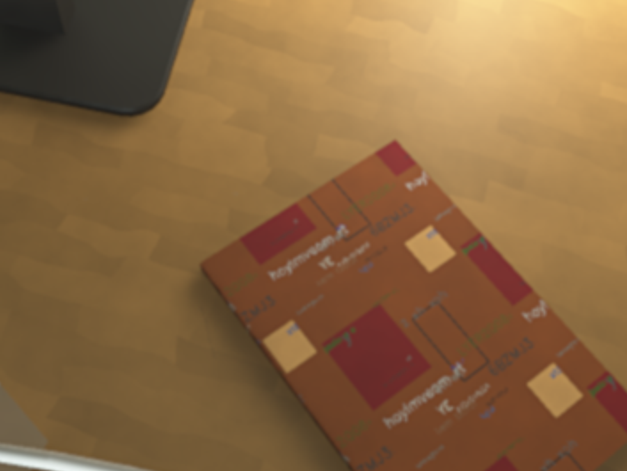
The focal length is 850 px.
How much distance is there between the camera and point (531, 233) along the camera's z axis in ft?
1.927

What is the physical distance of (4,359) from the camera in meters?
0.515

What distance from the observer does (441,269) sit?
558 mm

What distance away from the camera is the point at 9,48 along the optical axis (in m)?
0.604

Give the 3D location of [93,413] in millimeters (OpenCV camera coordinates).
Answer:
(-132, 106, 507)

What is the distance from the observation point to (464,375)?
528mm

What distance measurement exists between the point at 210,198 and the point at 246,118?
7.0cm

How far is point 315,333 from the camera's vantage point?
0.531 meters

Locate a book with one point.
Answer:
(425, 358)

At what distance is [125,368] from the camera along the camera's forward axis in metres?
0.520

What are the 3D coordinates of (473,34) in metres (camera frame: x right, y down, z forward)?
(0.123, -0.155, 0.659)

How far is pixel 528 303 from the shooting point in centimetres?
55.4
